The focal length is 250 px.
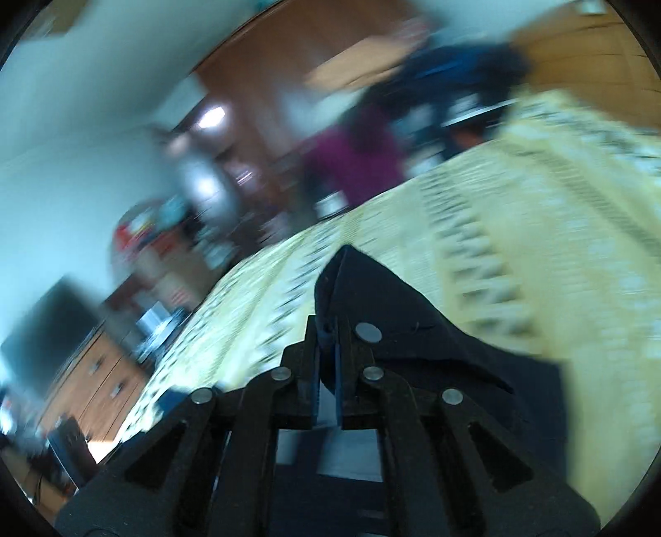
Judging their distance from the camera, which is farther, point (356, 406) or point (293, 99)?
point (293, 99)

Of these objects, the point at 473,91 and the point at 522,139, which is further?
the point at 473,91

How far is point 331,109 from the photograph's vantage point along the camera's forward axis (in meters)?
1.271

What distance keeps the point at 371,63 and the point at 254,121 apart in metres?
1.095

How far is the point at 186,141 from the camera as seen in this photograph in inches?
85.40

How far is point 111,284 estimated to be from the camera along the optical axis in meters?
1.482

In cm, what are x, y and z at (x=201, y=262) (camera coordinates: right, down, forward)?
(-103.3, -0.4, 192.8)

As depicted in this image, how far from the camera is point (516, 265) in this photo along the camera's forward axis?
0.390 metres

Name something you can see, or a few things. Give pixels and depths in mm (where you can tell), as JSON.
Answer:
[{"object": "dark sleeve fabric", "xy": [380, 298]}, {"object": "bedcover", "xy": [517, 248], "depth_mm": 416}]

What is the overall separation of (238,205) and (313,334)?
2651 mm

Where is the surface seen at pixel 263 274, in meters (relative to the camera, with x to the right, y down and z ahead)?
(-0.288, 0.050, 1.133)

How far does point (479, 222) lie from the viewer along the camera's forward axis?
569mm

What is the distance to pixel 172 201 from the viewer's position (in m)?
2.031

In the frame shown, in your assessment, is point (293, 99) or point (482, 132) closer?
point (482, 132)

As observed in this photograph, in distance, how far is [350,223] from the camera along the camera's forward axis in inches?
43.12

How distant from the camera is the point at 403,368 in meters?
0.099

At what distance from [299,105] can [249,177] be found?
925 mm

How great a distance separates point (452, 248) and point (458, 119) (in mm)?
828
